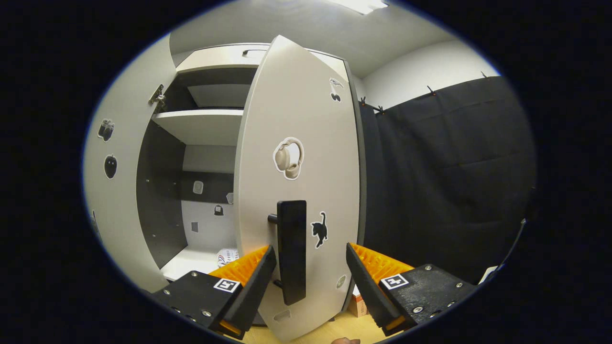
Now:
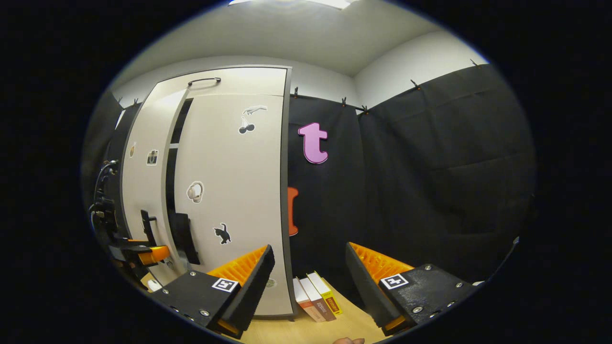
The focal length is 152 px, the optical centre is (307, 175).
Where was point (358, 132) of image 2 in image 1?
[377, 130]
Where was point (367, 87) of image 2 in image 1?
[379, 89]
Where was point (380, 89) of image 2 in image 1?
[393, 91]
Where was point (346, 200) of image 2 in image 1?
[369, 195]
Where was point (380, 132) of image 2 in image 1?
[396, 131]
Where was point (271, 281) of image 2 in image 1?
[349, 278]
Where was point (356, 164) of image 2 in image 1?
[376, 159]
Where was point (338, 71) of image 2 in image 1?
[347, 72]
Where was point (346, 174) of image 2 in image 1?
[368, 169]
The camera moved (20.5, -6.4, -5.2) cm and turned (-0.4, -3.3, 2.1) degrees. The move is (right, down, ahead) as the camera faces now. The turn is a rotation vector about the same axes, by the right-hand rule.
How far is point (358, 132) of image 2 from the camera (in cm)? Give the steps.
Same point in image 1: (377, 130)
Lens distortion: too large to triangulate
Estimated depth ~ 109.7 cm
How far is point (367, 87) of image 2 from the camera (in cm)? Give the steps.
Same point in image 1: (379, 89)
Lens distortion: too large to triangulate
Estimated depth ~ 175.2 cm
